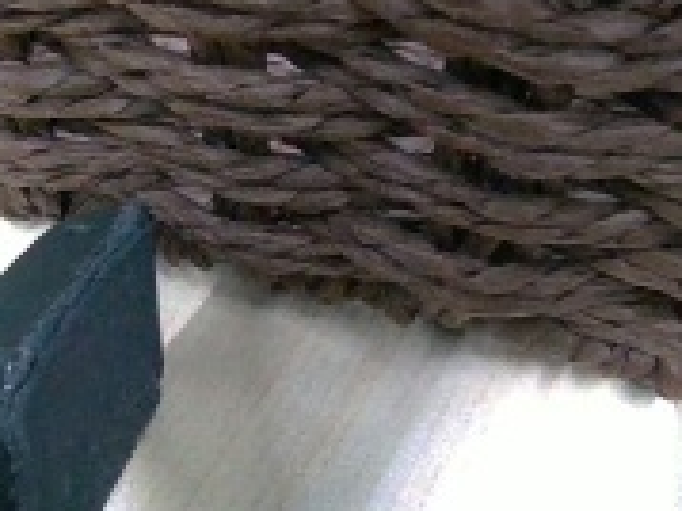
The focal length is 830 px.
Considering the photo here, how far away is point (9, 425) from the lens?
63 mm

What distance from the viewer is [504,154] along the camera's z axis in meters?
0.072

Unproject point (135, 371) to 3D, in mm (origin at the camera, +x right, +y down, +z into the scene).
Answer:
(-20, 11, 85)

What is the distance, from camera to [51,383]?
67 mm

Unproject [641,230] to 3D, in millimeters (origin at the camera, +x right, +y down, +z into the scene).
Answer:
(28, -2, 75)

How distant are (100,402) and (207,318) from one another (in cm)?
3.4

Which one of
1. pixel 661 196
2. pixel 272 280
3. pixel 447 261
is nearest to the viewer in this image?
pixel 661 196

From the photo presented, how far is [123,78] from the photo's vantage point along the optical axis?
8.2cm

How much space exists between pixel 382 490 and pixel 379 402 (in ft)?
0.035

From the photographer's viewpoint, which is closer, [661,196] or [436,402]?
[661,196]

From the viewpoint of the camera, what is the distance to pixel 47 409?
0.067 meters

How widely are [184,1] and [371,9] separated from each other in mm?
17

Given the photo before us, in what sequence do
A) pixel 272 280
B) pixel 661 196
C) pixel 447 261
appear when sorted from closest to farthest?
1. pixel 661 196
2. pixel 447 261
3. pixel 272 280

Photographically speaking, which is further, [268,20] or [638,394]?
[638,394]

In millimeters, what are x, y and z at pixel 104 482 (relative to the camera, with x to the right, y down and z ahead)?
(-22, 21, 80)

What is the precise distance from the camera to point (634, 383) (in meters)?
0.103

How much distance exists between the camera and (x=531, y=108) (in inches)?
2.69

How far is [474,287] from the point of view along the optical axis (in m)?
0.088

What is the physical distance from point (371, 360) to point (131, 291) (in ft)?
0.119

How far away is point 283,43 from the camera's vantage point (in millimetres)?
73

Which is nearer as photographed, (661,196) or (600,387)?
(661,196)

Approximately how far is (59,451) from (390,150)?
0.039 meters
